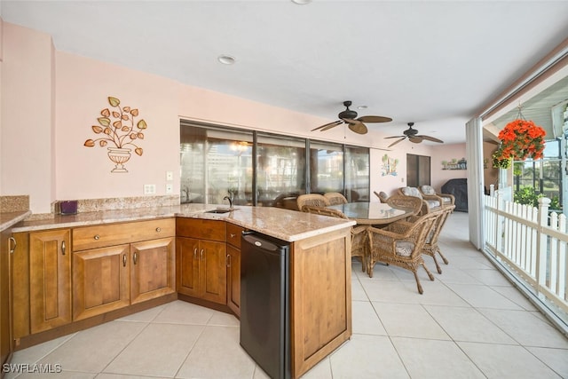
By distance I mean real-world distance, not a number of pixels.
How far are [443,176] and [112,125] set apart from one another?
406 inches

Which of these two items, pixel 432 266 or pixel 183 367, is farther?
pixel 432 266

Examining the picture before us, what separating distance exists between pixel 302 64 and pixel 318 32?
0.54 metres

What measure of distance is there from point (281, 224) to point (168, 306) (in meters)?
1.54

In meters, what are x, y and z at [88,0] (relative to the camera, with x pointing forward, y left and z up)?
(1.56, 1.34, 1.29)

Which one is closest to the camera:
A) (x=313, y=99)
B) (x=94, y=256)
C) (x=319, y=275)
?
(x=319, y=275)

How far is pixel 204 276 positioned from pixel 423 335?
6.28 ft

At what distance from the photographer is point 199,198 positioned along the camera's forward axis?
320 centimetres

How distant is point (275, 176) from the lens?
13.2ft

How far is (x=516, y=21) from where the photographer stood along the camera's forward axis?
177cm

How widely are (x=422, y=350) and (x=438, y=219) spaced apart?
67.3 inches

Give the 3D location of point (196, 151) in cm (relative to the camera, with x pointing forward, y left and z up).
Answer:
(316, 121, 53)

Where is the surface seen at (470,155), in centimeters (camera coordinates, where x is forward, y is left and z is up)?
(407, -332, 60)

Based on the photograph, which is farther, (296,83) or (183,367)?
(296,83)

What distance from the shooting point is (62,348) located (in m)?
1.69

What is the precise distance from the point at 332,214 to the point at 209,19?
2.15 m

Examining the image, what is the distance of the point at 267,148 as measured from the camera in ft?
12.8

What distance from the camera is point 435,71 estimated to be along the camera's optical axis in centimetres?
260

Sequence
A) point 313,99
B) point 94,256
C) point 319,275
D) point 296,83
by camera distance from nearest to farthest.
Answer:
point 319,275
point 94,256
point 296,83
point 313,99

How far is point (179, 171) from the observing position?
2.93m

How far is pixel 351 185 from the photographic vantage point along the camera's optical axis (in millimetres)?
5441

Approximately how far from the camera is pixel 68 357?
1600 millimetres
